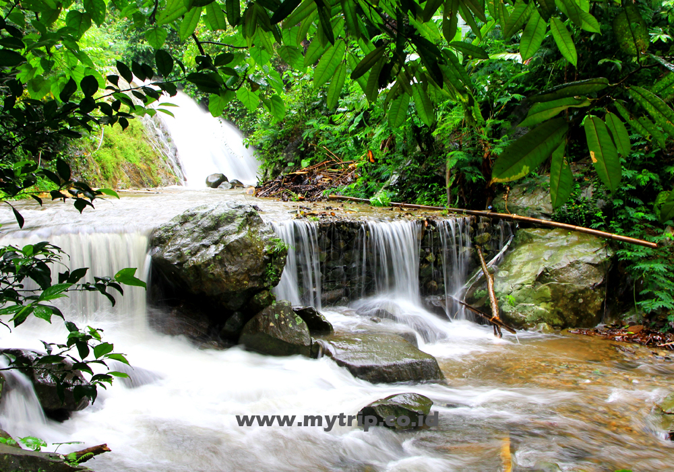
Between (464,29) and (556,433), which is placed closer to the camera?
(556,433)

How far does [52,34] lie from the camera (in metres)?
1.12

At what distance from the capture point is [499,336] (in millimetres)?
5387

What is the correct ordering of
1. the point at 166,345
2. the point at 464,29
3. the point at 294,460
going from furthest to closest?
the point at 464,29, the point at 166,345, the point at 294,460

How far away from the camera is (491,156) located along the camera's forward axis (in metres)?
7.05

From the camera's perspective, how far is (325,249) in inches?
232

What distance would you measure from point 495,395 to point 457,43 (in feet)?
11.6

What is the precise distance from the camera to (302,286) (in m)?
5.73

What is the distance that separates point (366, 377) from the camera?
3863 millimetres

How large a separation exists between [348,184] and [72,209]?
5763 millimetres

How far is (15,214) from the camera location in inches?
52.7

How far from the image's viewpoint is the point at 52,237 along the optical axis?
4.53 m

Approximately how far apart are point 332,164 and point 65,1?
949 centimetres

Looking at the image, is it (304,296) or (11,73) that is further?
(304,296)

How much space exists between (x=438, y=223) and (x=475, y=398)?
3314 millimetres

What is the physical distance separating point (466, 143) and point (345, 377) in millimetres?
5324

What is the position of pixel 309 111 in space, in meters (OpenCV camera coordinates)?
(-0.83, -3.71, 11.80)

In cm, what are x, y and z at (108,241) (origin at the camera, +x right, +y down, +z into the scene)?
(-274, 6, 474)

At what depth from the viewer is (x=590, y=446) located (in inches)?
113

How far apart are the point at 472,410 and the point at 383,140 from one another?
682 centimetres

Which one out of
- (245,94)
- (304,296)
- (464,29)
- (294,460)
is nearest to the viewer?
(245,94)

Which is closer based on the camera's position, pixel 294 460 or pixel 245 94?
pixel 245 94

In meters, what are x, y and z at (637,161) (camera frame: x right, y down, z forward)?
(4.73, -1.18, 6.23)
